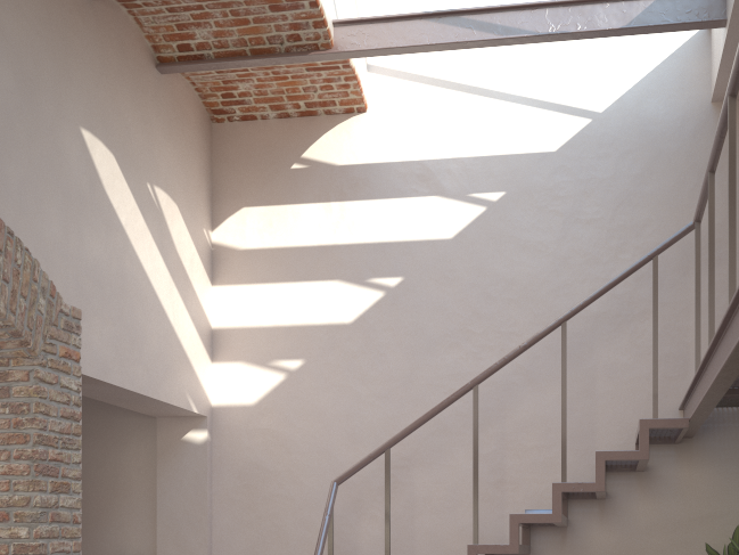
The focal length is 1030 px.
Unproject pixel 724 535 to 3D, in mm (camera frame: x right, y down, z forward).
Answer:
(2345, 1643, 6529)

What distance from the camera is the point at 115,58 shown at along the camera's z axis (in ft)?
21.8

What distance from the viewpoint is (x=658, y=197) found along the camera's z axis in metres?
7.21

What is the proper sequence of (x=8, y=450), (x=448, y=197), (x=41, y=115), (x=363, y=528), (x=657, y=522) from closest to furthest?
1. (x=8, y=450)
2. (x=41, y=115)
3. (x=657, y=522)
4. (x=363, y=528)
5. (x=448, y=197)

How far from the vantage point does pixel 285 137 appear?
7929 millimetres

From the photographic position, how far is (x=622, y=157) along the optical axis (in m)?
7.33

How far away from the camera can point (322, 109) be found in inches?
310

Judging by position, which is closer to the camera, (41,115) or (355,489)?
(41,115)

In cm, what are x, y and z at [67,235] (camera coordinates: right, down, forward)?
(-159, -20, 581)

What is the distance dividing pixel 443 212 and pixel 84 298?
2685 mm

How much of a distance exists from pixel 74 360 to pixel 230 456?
6.57ft

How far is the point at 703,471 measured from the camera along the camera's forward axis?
21.9ft

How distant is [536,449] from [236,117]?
127 inches

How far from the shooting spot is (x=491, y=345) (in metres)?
7.21

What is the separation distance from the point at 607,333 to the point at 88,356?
3.37 meters

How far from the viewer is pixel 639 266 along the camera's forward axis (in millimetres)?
6196

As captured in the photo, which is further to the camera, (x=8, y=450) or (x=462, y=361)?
(x=462, y=361)

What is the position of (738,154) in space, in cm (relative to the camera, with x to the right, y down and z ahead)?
(245, -80, 716)

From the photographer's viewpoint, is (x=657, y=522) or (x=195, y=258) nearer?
(x=657, y=522)

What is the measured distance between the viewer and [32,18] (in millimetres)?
5747

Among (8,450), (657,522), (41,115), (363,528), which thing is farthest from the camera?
(363,528)

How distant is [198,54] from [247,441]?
2513 millimetres

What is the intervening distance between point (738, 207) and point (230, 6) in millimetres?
3432
